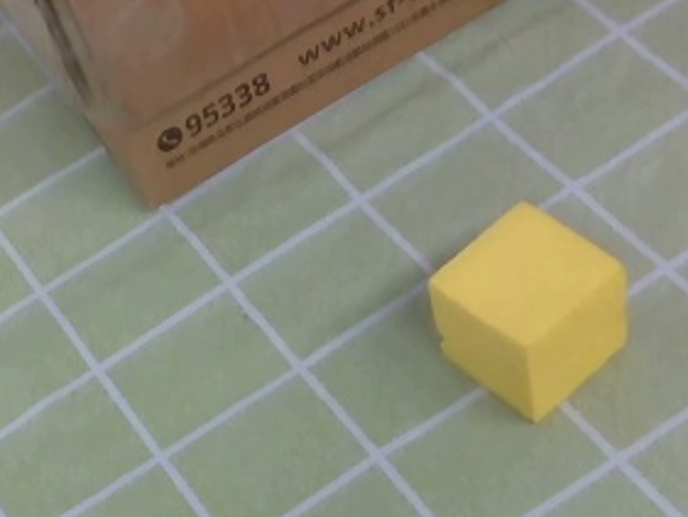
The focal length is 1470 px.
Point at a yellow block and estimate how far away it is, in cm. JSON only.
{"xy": [530, 307], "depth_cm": 38.0}
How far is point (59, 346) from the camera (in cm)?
46.1
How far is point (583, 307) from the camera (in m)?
0.379
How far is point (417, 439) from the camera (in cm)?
41.0
